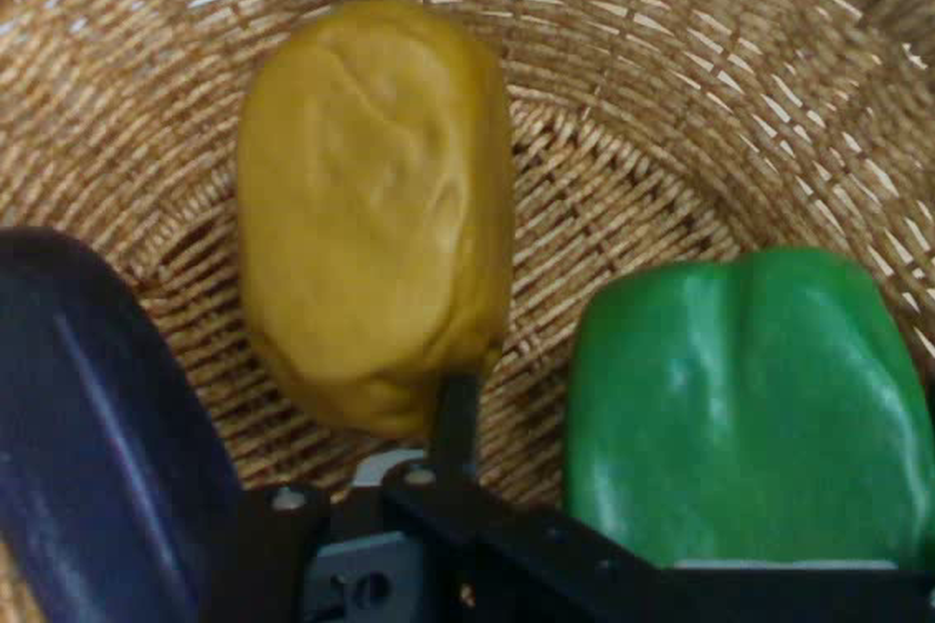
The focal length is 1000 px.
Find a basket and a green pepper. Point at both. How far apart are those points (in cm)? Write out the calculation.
Basket: at (744, 28), depth ≈ 20.7 cm
Green pepper: at (752, 408), depth ≈ 16.1 cm
Gap in the image plane ≈ 7.1 cm
Depth gap = 20.7 - 16.1 = 4.6 cm
Total distance = √(gap in the image plane² + depth gap²) = √(7.1² + 4.6²) = 8.5 cm
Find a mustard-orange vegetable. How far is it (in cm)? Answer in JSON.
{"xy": [372, 210], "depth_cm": 18.1}
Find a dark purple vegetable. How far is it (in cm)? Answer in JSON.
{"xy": [91, 408], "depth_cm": 19.8}
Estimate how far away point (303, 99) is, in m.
0.19
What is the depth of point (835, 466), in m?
0.16
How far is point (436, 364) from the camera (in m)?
0.18
